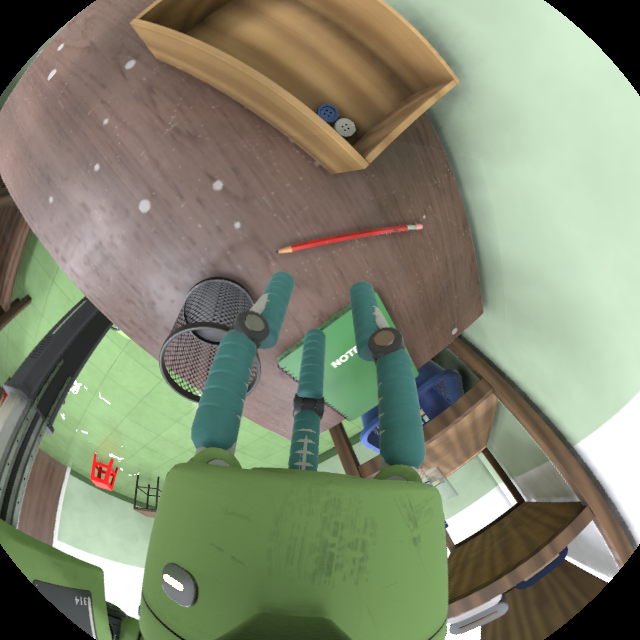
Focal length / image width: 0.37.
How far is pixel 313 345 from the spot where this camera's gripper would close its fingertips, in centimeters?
2.0

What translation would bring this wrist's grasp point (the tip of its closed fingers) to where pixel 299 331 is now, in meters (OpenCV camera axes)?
(-0.024, 0.016, 0.156)

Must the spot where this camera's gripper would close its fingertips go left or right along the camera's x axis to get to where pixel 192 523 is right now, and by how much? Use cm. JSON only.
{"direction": "left", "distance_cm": 2.1}

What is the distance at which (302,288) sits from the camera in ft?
0.845

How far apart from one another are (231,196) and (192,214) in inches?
1.62

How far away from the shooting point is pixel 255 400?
32.7 centimetres

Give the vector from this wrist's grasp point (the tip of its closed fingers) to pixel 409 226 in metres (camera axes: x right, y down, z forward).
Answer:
(0.104, -0.106, 0.115)

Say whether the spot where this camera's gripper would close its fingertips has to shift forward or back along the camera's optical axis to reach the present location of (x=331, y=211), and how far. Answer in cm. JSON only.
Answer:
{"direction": "forward", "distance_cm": 9.2}

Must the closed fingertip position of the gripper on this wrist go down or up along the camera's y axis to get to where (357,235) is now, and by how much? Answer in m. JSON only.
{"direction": "up", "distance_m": 0.087}

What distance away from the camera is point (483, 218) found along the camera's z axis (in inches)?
9.80

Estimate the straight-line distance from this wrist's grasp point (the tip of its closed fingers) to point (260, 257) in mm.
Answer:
129

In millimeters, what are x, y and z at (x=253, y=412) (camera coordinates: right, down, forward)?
(-104, 145, 339)

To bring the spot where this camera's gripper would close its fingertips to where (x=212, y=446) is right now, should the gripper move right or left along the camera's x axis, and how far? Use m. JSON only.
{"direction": "left", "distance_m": 0.028}

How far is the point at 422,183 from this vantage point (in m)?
0.227

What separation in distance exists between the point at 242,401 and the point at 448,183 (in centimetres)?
31.9

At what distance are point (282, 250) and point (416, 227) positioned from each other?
6.21 inches

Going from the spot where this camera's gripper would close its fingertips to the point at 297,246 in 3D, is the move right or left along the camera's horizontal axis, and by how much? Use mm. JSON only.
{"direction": "left", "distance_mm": 22}

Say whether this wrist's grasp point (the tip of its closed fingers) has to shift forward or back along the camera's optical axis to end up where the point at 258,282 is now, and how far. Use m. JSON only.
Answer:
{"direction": "forward", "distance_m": 0.110}

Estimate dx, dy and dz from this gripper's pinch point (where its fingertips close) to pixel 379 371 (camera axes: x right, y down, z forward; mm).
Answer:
(22, 20, -49)

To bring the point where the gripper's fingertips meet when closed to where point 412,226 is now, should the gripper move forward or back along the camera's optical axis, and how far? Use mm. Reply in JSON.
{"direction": "forward", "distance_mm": 115}
